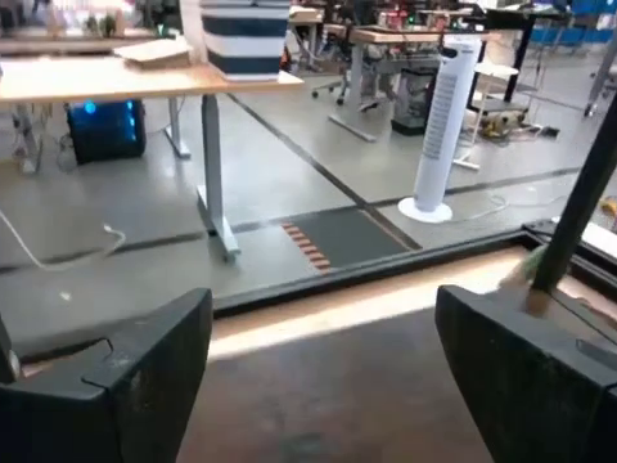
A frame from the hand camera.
Identify the one closer to the camera: the spot at pixel [300, 176] or the spot at pixel [530, 270].
A: the spot at pixel [300, 176]
B: the spot at pixel [530, 270]
Answer: B
Tell me if the spot at pixel [494, 107] is nearer to the camera than 7.3 metres.
A: Yes
B: No
Answer: A
The spot at pixel [238, 207] and the spot at pixel [259, 358]: which is further from the camera?
A: the spot at pixel [238, 207]
B: the spot at pixel [259, 358]
Answer: A
how far is it the spot at pixel [300, 176] to the spot at pixel [494, 107]
A: 2.10 metres
B: 4.47 metres
C: 9.53 metres
D: 20.31 metres
Answer: A
How far off is the spot at pixel [188, 264] from whoever took this picture?
A: 3.38 metres
B: 1.86 metres
Answer: B
what depth is the spot at pixel [16, 268] at
A: 0.51 metres
B: 1.16 metres
C: 0.77 metres
D: 1.75 metres
Answer: D
